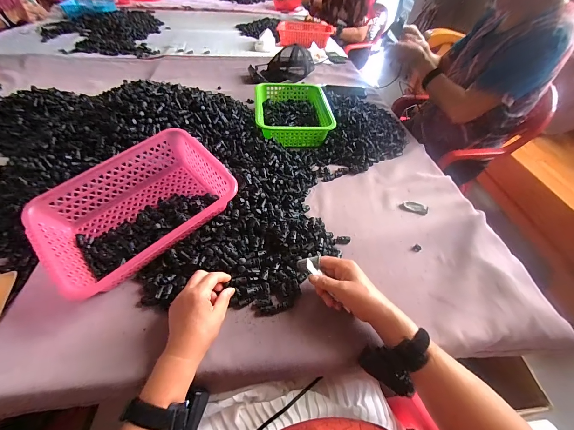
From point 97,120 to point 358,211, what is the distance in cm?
65.4

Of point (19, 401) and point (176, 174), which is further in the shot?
point (176, 174)

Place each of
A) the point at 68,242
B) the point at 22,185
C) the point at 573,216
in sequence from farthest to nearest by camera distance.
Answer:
the point at 573,216 → the point at 22,185 → the point at 68,242

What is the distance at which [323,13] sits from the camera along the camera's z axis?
6.441 ft

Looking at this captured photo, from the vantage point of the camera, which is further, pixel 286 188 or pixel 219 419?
pixel 286 188

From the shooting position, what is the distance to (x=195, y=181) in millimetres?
578

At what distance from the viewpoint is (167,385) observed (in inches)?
12.88

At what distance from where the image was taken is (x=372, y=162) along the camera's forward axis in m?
0.745

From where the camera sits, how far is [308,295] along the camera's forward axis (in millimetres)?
458

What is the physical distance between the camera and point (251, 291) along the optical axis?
17.61 inches

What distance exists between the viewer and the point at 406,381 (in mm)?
360

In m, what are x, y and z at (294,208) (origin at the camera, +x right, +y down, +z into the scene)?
(0.017, -0.014, 0.597)

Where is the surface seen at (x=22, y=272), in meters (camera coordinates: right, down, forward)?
(-0.471, 0.102, 0.475)

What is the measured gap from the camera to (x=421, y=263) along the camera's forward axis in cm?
53.5

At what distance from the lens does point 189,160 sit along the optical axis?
1.870 feet

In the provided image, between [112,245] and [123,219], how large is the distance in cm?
6.1

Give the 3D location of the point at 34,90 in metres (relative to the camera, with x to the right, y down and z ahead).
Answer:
(-0.761, -0.376, 0.804)

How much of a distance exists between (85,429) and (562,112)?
266.5 cm

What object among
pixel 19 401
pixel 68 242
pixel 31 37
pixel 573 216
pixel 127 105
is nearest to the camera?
pixel 19 401

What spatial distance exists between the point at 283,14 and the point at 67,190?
2356 millimetres

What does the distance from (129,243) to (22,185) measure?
28.5 centimetres

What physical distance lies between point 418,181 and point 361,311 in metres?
0.452

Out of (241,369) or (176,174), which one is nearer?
(241,369)
